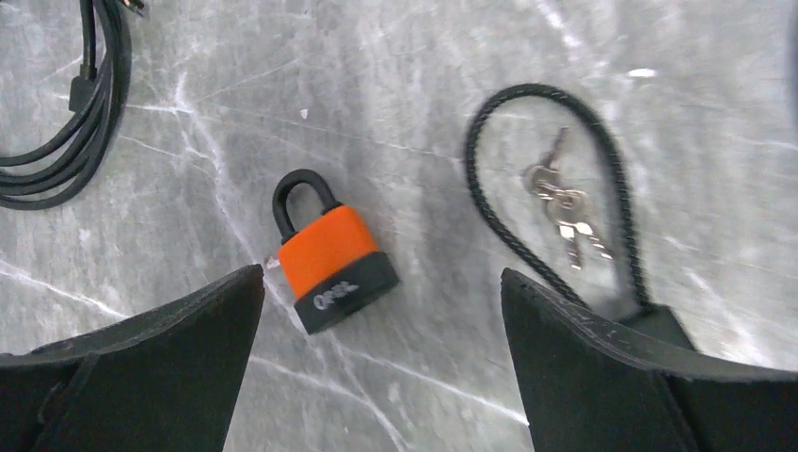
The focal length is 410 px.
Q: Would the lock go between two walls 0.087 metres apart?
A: Yep.
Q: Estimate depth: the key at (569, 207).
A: That's 0.171 metres.
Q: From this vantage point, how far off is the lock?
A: About 0.172 metres from the camera.
